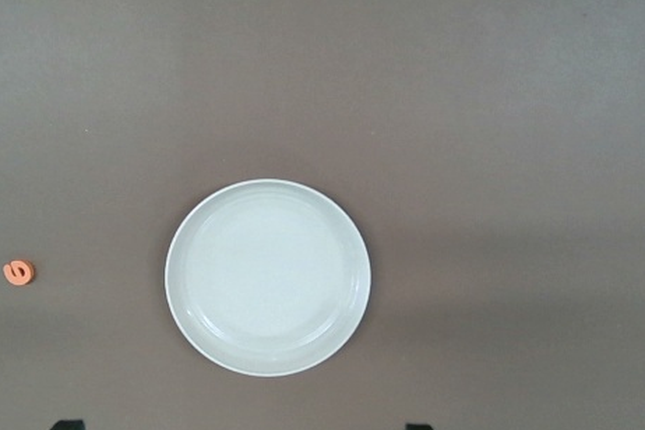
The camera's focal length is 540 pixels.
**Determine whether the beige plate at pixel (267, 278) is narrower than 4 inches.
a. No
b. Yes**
a

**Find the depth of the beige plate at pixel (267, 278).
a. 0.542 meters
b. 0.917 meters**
a

